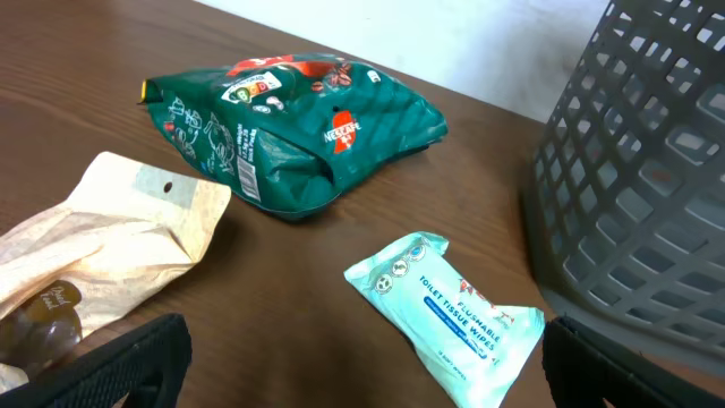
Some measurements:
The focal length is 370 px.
Which of the two, the light blue wipes packet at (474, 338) or the green snack bag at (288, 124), is closer to the fingers of the gripper?
Options: the green snack bag | the light blue wipes packet
the light blue wipes packet
teleop check: sideways distance from claw to the beige pouch?
Options: right 140 millimetres | left 140 millimetres
left 140 millimetres
What's the depth to the beige pouch?
Options: 54 millimetres | 102 millimetres | 192 millimetres | 360 millimetres
192 millimetres
